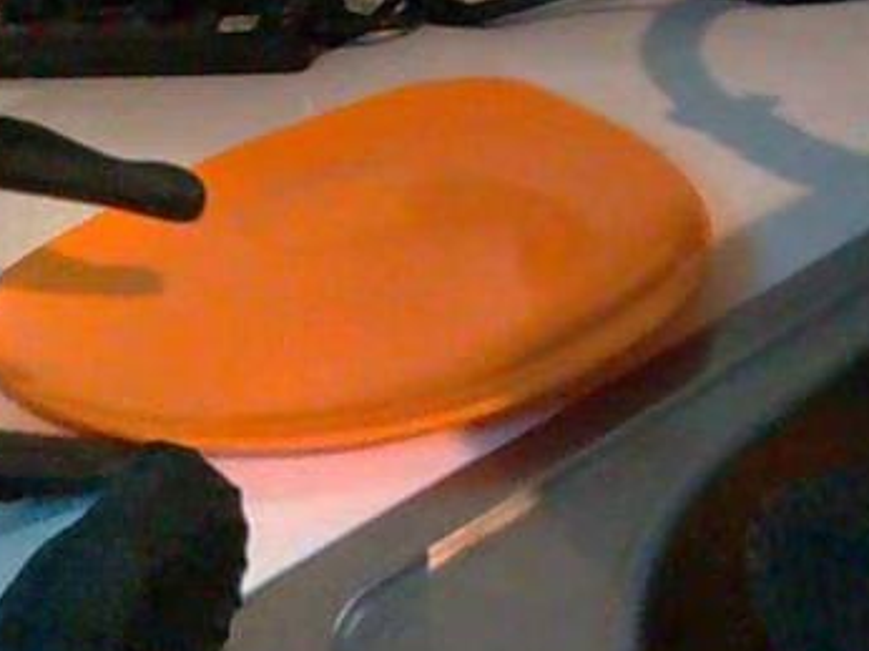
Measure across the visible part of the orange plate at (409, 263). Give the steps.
True size ~ 21.9 cm
Endpoints: (4, 388), (683, 179)
Size in the image = sqrt((683 - 4)**2 + (388 - 179)**2) = 710 px
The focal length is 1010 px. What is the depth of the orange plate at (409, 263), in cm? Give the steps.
Distance from the camera = focal length * true size / size in the image = 1010 * 21.9 / 710 = 31.2 cm
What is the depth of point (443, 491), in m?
0.24
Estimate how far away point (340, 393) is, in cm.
27.3
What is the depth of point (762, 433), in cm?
25.2
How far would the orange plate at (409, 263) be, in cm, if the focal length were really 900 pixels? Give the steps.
Distance from the camera = focal length * true size / size in the image = 900 * 21.9 / 710 = 27.8 cm
